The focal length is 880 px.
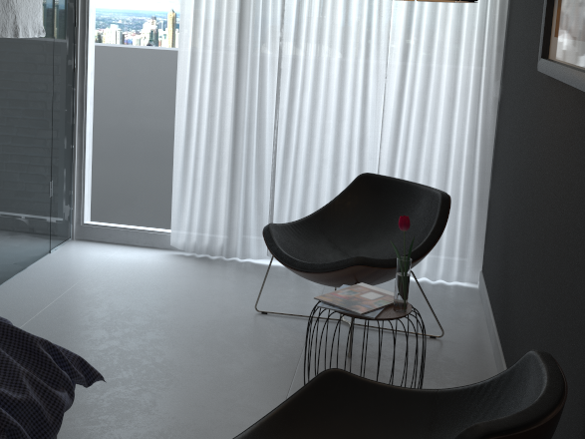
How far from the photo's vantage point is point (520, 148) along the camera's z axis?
389 centimetres

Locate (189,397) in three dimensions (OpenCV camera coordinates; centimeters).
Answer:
(-40, 69, 348)

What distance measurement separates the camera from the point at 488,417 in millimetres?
2410

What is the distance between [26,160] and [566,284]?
3.11 meters

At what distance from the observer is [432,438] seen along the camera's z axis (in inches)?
98.3

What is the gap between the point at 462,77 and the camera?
497 centimetres

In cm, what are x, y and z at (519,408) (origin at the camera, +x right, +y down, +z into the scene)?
(57, 47, 230)

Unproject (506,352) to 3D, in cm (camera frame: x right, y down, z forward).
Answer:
(89, 55, 381)

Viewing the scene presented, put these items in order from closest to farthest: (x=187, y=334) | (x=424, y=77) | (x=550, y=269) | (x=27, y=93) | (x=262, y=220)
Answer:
(x=550, y=269)
(x=187, y=334)
(x=27, y=93)
(x=424, y=77)
(x=262, y=220)

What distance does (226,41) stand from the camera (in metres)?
5.06

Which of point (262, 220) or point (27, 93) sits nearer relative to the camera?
point (27, 93)

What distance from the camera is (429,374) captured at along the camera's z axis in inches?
153

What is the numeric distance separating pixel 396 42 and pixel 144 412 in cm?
263

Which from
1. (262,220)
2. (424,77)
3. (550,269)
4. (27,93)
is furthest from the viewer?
(262,220)

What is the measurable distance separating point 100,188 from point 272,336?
190 centimetres

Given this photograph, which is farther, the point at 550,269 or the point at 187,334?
the point at 187,334

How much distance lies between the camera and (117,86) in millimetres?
5349

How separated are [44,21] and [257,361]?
2281 mm

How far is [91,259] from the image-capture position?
5144 mm

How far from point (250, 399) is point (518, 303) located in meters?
1.12

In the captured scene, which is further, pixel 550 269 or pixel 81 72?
pixel 81 72

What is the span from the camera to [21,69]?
178 inches

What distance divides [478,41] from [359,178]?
1.04 metres
